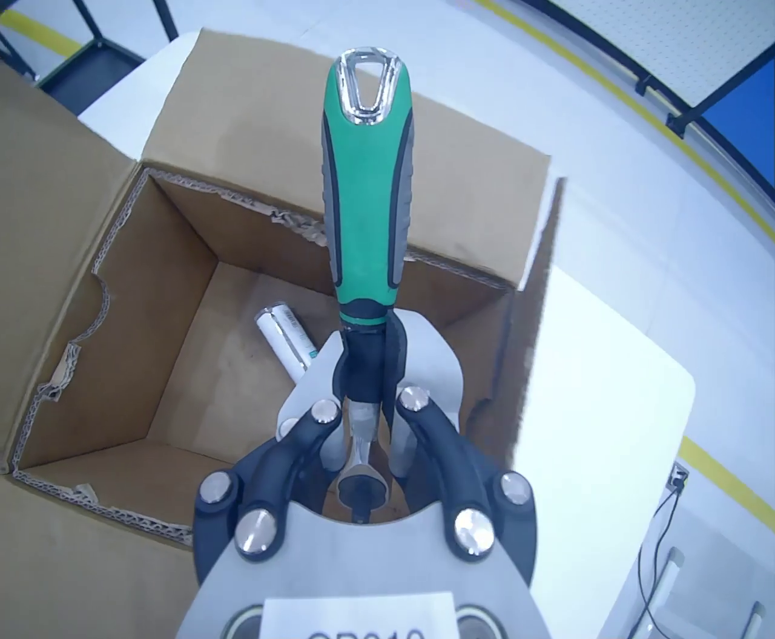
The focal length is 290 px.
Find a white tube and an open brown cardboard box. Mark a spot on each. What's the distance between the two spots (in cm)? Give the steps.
White tube: pixel (283, 337), depth ≈ 31.6 cm
Open brown cardboard box: pixel (78, 199), depth ≈ 19.4 cm
Offset across the image ≈ 15.4 cm
Depth offset = 31.6 − 19.4 = 12.2 cm
Total distance = √(offset across the image² + depth offset²) = √(15.4² + 12.2²) = 19.6 cm
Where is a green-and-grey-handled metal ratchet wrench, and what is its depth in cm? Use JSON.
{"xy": [366, 199], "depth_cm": 8.7}
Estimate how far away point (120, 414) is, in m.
0.26
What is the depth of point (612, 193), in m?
1.38
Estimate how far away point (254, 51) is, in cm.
23.5
